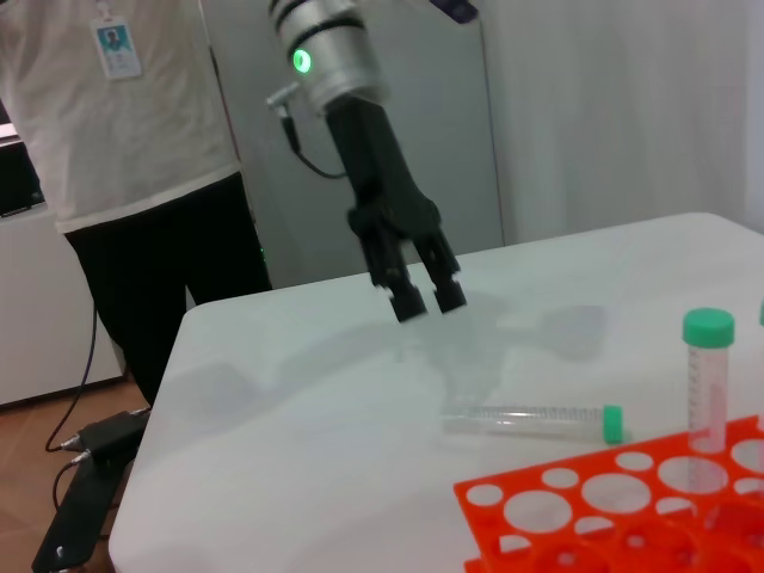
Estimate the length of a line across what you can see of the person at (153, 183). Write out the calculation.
Physical size ≈ 34.3 cm
Edges: (52, 210), (238, 162)
Size in pixels = sqrt((238 - 52)^2 + (210 - 162)^2) = 192 px
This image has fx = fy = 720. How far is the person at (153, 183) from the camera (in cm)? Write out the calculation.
Depth = focal length * physical size / size in pixels = 720 * 34.3 / 192 = 128.6 cm
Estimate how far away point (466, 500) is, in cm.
33.3
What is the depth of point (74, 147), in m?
1.17
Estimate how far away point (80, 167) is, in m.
1.19
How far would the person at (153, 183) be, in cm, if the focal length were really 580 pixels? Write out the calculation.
Depth = focal length * physical size / size in pixels = 580 * 34.3 / 192 = 103.6 cm
